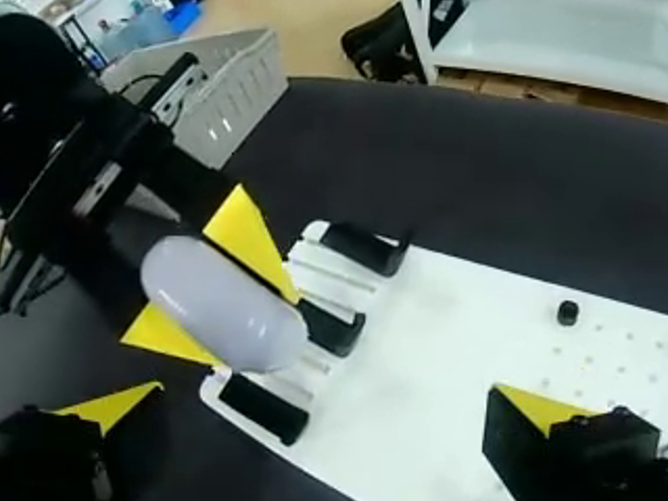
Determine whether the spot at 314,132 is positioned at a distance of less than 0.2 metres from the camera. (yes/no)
No

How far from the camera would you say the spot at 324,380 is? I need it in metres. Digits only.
0.26

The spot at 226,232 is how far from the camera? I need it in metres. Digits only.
0.14

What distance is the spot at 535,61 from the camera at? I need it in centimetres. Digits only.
128

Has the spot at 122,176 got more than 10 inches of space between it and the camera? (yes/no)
No

